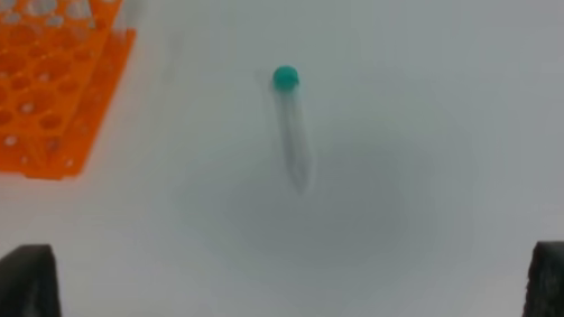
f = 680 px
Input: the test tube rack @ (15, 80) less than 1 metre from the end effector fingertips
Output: yes
